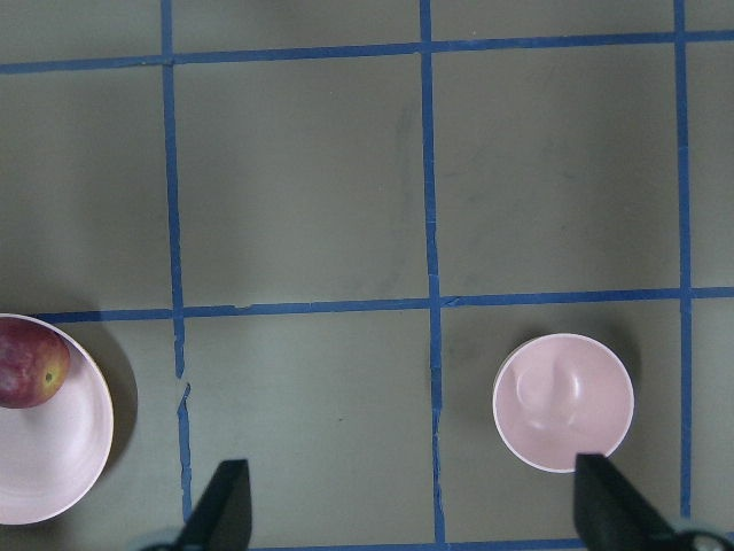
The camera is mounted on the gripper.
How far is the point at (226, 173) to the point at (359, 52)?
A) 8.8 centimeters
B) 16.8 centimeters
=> B)
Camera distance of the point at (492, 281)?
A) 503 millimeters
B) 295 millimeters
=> A)
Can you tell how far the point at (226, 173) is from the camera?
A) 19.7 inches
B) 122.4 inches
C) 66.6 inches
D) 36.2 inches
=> A)
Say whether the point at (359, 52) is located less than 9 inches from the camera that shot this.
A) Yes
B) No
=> B)
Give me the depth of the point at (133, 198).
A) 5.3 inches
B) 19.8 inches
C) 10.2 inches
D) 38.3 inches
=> B)
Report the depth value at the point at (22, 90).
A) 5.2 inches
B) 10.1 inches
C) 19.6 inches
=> C)
